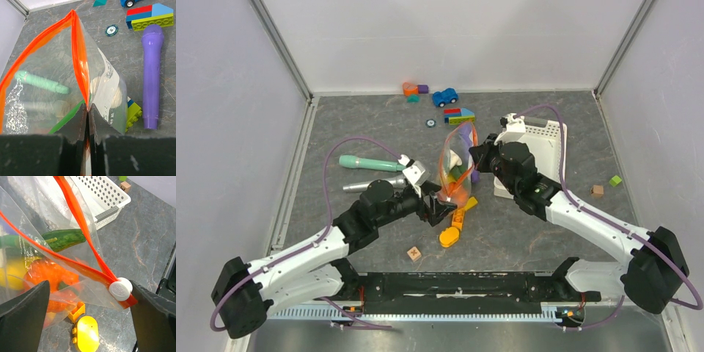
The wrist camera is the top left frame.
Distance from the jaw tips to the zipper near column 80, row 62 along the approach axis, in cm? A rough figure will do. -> ~1cm
